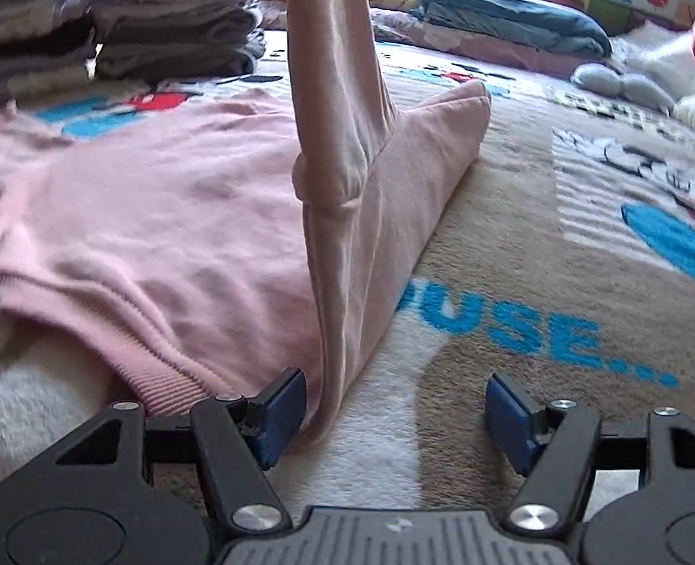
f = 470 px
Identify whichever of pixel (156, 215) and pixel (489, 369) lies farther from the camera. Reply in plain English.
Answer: Comparing pixel (156, 215) with pixel (489, 369), the object at greater depth is pixel (156, 215).
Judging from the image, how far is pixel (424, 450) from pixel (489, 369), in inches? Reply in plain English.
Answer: In the real scene, pixel (424, 450) and pixel (489, 369) are separated by 1.9 inches, point to point.
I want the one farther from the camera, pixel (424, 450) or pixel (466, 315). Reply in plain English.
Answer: Depth comparison of pixel (424, 450) and pixel (466, 315): the farther is pixel (466, 315).
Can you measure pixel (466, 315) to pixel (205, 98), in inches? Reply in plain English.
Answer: Straight-line distance, pixel (466, 315) to pixel (205, 98): 16.1 inches.
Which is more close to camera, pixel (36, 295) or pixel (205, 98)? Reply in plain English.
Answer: In the depth comparison of pixel (36, 295) and pixel (205, 98), the closer one is pixel (36, 295).
